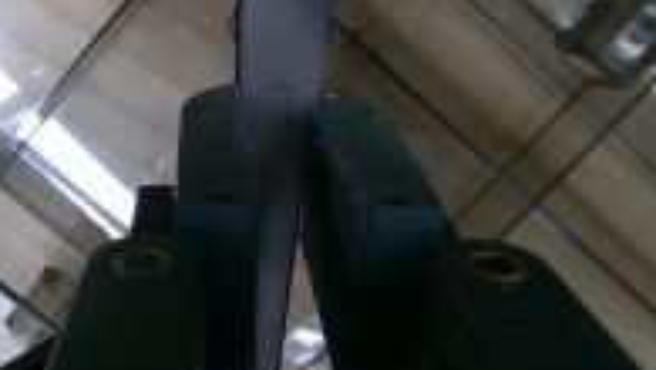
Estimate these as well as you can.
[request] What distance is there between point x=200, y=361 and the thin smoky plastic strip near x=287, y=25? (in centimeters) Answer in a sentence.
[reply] Measured in 3D, the distance from point x=200, y=361 to the thin smoky plastic strip near x=287, y=25 is 4.2 centimeters.
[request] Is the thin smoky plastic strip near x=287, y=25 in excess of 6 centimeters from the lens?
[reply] yes
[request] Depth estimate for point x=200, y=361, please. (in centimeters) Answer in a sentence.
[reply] In camera coordinates, point x=200, y=361 has a depth of 6.3 centimeters.
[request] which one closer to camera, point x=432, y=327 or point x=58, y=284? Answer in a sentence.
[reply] Of point x=432, y=327 and point x=58, y=284, the one in front from the camera's view is point x=432, y=327.
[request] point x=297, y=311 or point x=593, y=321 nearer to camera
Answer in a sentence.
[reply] Comparing point x=297, y=311 with point x=593, y=321, the nearer to the camera is point x=593, y=321.
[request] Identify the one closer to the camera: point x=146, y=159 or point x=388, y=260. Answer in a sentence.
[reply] Between point x=146, y=159 and point x=388, y=260, the one more in the foreground is point x=388, y=260.
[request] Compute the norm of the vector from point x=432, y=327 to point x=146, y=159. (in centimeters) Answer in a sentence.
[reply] The actual distance between point x=432, y=327 and point x=146, y=159 is close to 7.8 centimeters.
